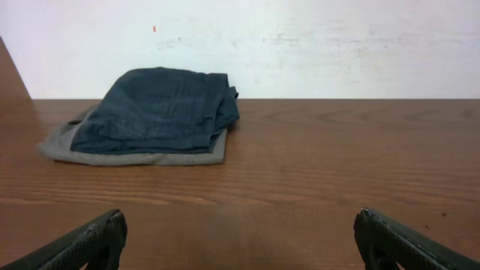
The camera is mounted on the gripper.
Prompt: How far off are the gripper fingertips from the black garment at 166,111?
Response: 0.390 m.

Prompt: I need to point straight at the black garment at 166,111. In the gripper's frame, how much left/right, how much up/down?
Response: 0.140 m to the left and 0.087 m down.

